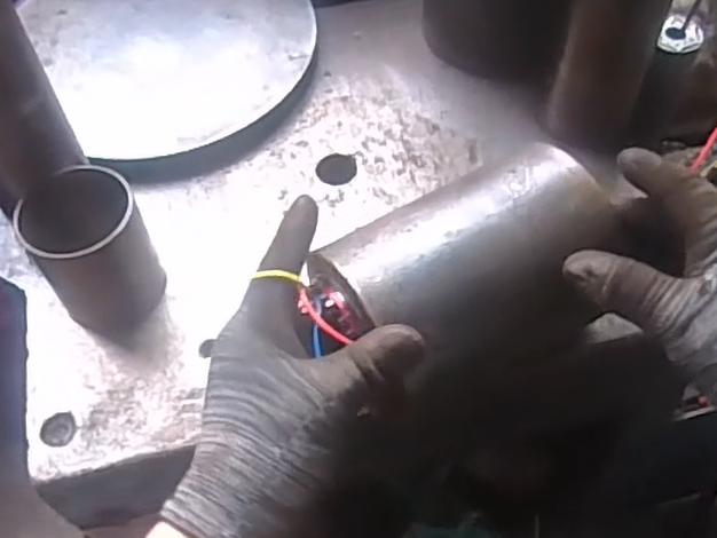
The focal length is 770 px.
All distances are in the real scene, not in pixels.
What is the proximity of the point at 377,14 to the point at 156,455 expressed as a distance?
45.1 centimetres

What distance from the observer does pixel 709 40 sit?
69.1 centimetres

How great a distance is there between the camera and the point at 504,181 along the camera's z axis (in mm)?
422

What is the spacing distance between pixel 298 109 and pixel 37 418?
0.984ft

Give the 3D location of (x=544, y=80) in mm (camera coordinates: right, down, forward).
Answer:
(146, -148, 601)

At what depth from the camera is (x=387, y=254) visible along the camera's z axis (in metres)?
0.393

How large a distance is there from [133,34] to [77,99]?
0.269ft

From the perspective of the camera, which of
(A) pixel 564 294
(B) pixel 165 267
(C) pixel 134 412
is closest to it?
(A) pixel 564 294

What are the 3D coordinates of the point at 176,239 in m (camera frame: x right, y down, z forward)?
(-0.131, -0.021, 0.553)

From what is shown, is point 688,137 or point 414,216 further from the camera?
point 688,137

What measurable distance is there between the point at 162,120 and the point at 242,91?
6.5cm

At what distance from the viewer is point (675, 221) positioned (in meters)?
0.397

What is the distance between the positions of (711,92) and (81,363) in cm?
58.0

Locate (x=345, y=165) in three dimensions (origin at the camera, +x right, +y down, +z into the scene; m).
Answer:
(-0.010, -0.078, 0.580)

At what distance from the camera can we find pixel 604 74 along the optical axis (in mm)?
535

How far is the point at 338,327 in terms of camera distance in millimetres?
390

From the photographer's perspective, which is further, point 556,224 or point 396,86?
point 396,86

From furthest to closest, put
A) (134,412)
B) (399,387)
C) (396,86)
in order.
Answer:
(396,86)
(134,412)
(399,387)

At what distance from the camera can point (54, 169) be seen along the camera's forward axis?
1.553ft

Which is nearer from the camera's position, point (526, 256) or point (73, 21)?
point (526, 256)

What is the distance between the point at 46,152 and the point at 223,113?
0.153 meters

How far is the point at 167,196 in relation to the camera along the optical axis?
561mm

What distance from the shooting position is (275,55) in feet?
2.012
